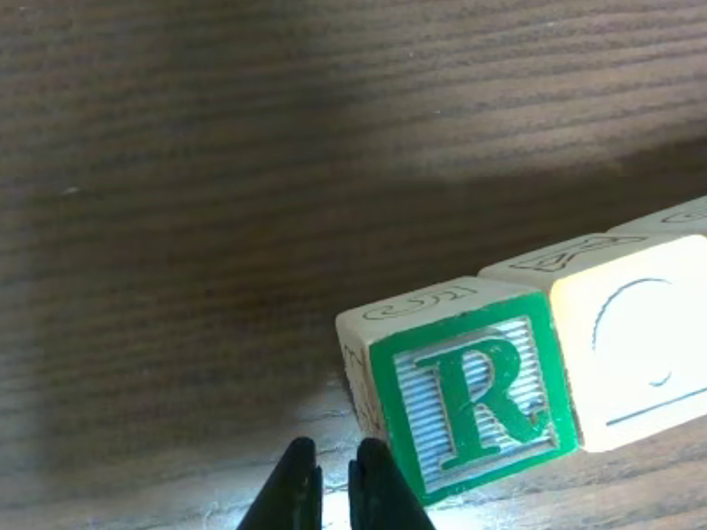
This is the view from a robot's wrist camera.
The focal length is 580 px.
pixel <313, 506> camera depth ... 8.1 cm.
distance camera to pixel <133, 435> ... 10.8 cm.
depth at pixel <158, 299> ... 10.8 cm.
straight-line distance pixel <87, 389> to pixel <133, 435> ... 1.2 cm.
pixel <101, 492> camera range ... 10.7 cm.
